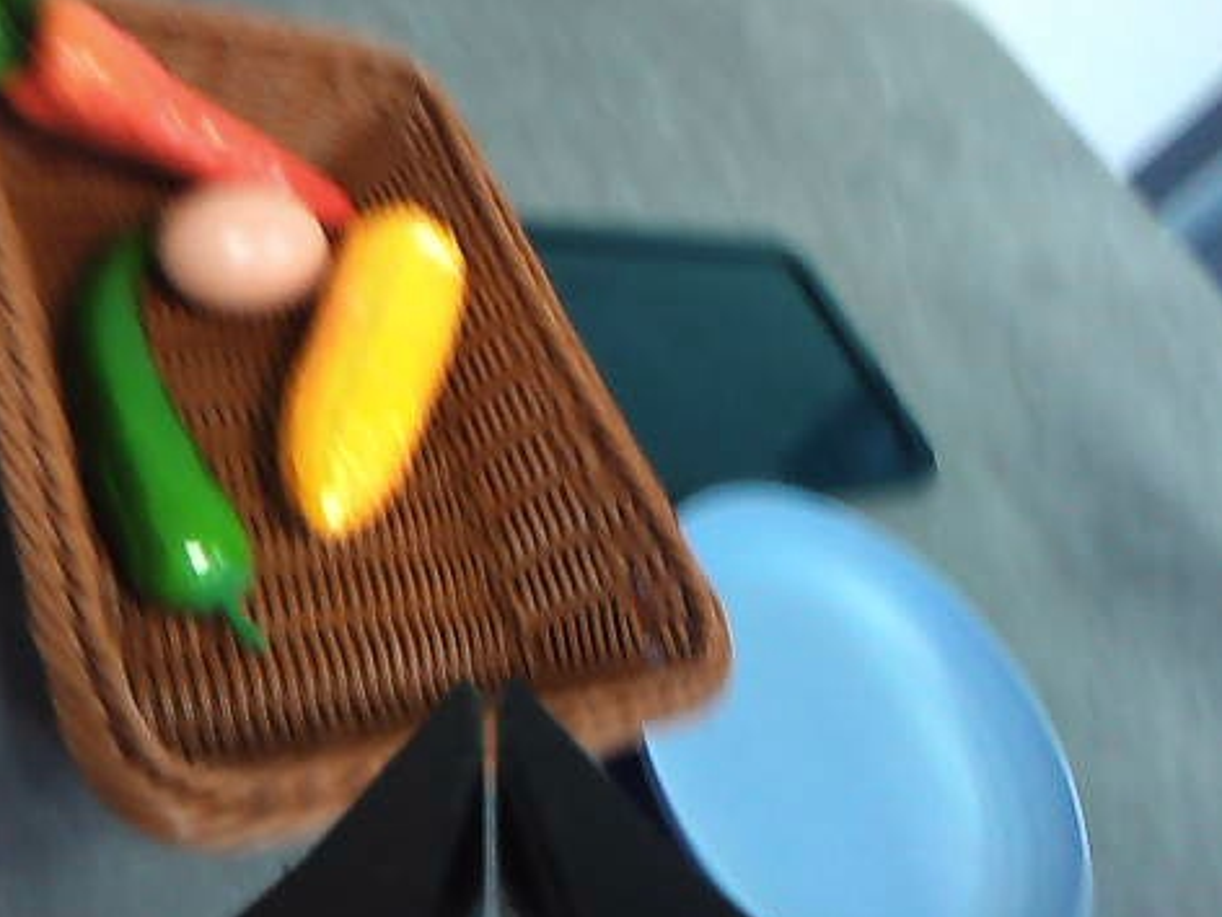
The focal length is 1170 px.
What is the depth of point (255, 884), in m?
0.311
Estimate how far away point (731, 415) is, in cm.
53.0
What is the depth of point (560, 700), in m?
0.319
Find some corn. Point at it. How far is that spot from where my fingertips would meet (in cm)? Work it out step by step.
Where the fingertips would meet: at (500, 714), depth: about 12.3 cm
Corn: at (376, 353), depth: about 36.9 cm
Forward = object depth - fingertip depth = 36.9 - 12.3 = 24.6 cm
Right of the fingertips: about -3.7 cm
Down from the fingertips: about -5.4 cm
Total distance = sqrt(forward^2 + right^2 + down^2) = sqrt(24.6^2 + (-3.7)^2 + (-5.4)^2) = 25.5 cm
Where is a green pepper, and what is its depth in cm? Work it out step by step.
Position in the image: (174, 527)
Edges: (92, 476), (193, 443)
Size in pixels = sqrt((193 - 92)^2 + (476 - 443)^2) = 106 px
Physical size: about 2.9 cm
Distance = focal length * physical size / size in pixels = 1170 * 2.9 / 106 = 32.0 cm
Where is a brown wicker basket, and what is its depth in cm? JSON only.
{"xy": [526, 558], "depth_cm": 39.3}
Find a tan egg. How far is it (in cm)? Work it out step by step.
Position in the image: (239, 247)
Edges: (159, 248), (327, 248)
Size in pixels = 327 - 159 = 168 px
Physical size: about 5.6 cm
Distance = focal length * physical size / size in pixels = 1170 * 5.6 / 168 = 39.0 cm
